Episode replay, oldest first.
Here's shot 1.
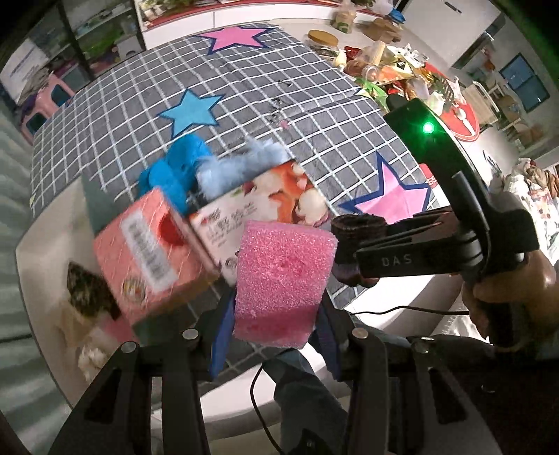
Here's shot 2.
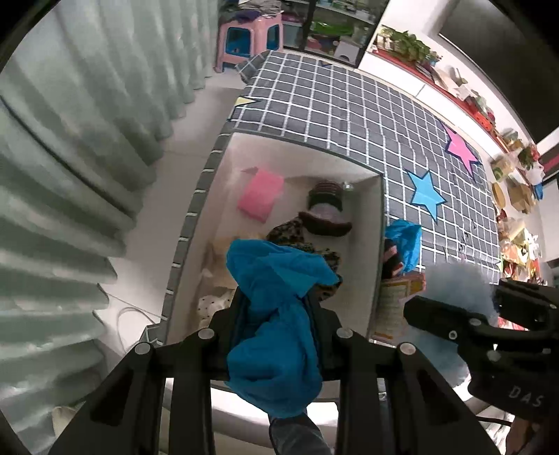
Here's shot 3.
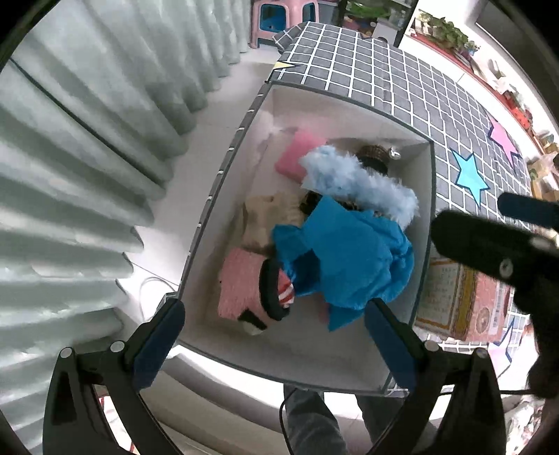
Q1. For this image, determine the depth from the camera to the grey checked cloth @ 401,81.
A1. 298 mm

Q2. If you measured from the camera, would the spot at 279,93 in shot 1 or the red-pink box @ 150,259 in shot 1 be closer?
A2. the red-pink box @ 150,259 in shot 1

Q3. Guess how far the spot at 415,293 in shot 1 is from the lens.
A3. 744 mm

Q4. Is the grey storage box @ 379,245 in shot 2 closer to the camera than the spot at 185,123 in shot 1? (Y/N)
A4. Y

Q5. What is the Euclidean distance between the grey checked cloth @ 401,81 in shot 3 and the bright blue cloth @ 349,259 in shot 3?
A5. 435 mm

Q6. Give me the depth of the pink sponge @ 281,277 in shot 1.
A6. 86 mm

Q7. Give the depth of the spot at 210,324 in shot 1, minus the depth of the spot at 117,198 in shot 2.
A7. -555 mm

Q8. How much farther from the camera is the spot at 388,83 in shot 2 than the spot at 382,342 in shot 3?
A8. 1122 mm

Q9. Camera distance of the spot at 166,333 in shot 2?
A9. 164 mm

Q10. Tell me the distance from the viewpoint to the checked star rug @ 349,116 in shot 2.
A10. 380 mm

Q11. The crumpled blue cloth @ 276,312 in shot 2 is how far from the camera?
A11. 89 mm

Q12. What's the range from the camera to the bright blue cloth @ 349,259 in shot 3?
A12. 141 mm

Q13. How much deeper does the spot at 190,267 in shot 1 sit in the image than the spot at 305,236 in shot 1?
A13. 48 mm

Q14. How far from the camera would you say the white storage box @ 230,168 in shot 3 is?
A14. 172 mm

